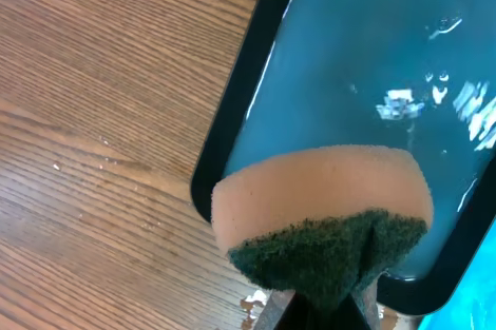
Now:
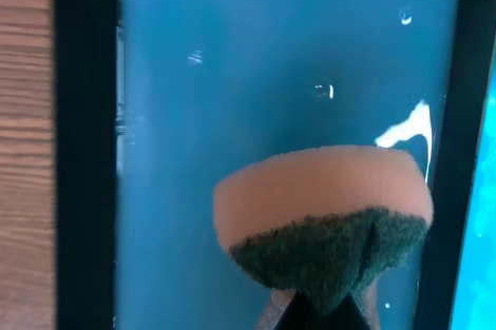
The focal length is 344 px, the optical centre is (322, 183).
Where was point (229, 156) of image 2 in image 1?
[369, 41]
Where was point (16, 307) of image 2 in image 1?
[153, 110]
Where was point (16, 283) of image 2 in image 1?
[160, 91]
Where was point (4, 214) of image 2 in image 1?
[171, 33]
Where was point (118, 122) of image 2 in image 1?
out of view
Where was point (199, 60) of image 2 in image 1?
out of view
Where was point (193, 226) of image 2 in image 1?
[321, 86]
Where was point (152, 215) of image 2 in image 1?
[292, 68]
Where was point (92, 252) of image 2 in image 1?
[244, 77]
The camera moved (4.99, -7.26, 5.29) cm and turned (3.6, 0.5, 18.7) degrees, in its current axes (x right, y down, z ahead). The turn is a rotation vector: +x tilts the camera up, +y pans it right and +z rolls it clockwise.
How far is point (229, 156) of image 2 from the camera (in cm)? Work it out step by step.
In image 1: (369, 41)
Lens distortion: small
With the camera's turn undone = (369, 41) rotated by (-3.6, -0.5, -18.7) degrees = (322, 59)
Parallax in y = 59 − 156 = -97 px
Pixels from centre = 59 − 183 = -124 px
Depth = (focal length × move down − pixels from centre × move ahead) / parallax = (344 × (-7.26) − (-124) × 5.29) / (-97) = (-2497.44 − (-655.96)) / (-97) = -1841.48 / (-97) = 19.0 cm
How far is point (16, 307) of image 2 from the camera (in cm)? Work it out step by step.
In image 1: (153, 110)
Lens distortion: small
With the camera's turn undone = (153, 110) rotated by (-3.6, -0.5, -18.7) degrees = (139, 190)
Parallax in x = 139 − 16 = 123 px
Pixels from centre = 139 − 322 = -183 px
Depth = (focal length × move right − pixels from centre × move ahead) / parallax = (344 × 4.99 − (-183) × 5.29) / 123 = (1716.56 − (-968.07)) / 123 = 2684.63 / 123 = 21.8 cm
